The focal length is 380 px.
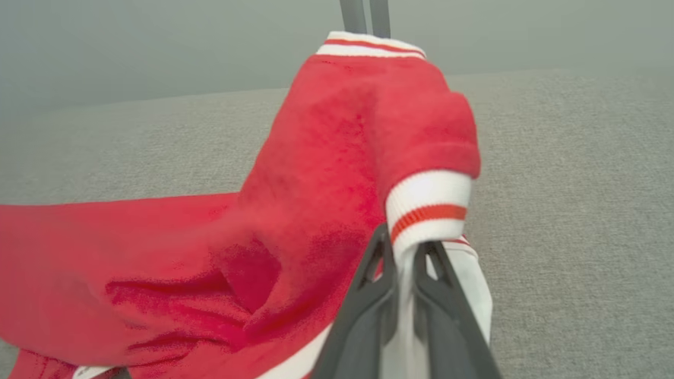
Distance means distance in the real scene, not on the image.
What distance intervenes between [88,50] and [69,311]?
0.693 meters

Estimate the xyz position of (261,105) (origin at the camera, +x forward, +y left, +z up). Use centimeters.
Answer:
(38.8, 7.2, 8.3)

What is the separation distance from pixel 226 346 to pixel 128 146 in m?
0.265

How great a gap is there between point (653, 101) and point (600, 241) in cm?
18.7

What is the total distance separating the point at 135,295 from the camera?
7.45 inches

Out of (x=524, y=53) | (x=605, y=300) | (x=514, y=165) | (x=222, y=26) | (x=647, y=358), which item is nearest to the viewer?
(x=647, y=358)

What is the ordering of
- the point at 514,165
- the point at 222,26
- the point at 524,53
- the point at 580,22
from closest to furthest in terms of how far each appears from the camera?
1. the point at 514,165
2. the point at 580,22
3. the point at 524,53
4. the point at 222,26

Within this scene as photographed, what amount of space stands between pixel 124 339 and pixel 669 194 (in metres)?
0.330

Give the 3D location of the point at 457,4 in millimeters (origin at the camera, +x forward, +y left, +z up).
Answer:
(597, -195, 302)

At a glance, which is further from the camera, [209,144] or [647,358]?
[209,144]

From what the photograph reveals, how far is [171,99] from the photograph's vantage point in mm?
440

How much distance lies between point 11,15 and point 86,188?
1.992 feet

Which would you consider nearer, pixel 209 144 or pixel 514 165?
pixel 514 165

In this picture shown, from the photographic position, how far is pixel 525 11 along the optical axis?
0.575 metres

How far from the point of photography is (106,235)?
24.8 cm

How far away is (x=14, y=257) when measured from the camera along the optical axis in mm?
243

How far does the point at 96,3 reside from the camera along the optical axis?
681 millimetres

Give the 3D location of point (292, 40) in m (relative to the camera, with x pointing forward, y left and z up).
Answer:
(0.684, 0.076, 0.261)

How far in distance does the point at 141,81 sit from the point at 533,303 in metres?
0.804

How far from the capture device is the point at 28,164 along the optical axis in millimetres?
373

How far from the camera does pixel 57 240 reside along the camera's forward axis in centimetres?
24.2

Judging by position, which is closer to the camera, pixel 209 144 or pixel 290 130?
pixel 290 130

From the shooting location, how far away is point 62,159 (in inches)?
14.51
